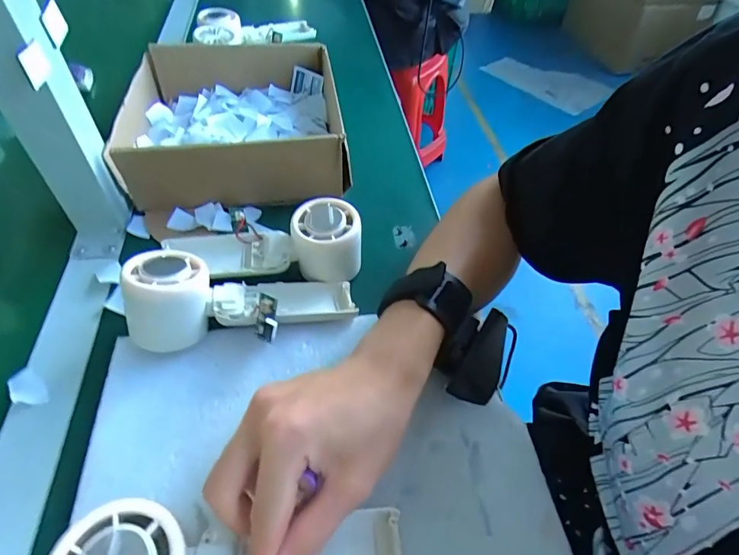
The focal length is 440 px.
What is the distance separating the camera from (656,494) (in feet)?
0.791

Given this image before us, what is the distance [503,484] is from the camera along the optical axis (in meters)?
0.274

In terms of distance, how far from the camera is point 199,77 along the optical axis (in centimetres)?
52.2

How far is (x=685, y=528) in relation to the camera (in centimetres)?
23.6

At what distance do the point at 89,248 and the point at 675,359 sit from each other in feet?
1.455

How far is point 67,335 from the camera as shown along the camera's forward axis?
0.334 m

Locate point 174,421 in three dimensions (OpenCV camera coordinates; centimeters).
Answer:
(-12.9, 9.6, 29.2)

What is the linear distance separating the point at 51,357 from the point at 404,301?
26.4 cm

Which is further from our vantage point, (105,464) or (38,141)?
(38,141)

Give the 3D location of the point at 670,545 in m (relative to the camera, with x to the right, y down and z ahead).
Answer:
(0.164, 0.146, 0.240)

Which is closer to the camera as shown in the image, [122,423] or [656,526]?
[656,526]

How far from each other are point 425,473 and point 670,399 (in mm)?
144

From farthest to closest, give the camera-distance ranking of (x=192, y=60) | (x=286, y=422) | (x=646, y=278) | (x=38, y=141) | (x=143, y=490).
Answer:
(x=192, y=60) > (x=38, y=141) > (x=143, y=490) > (x=646, y=278) > (x=286, y=422)

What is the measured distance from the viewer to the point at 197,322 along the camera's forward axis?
12.28 inches

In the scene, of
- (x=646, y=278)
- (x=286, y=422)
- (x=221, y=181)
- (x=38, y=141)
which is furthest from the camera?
(x=221, y=181)

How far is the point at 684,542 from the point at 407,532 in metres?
0.149

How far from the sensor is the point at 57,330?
33.8 centimetres

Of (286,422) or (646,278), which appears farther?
(646,278)

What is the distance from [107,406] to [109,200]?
0.610ft

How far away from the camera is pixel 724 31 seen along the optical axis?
207mm

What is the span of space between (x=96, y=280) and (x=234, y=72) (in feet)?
1.005

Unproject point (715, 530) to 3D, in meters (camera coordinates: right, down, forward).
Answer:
(0.179, 0.131, 0.227)

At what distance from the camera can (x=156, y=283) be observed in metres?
0.291
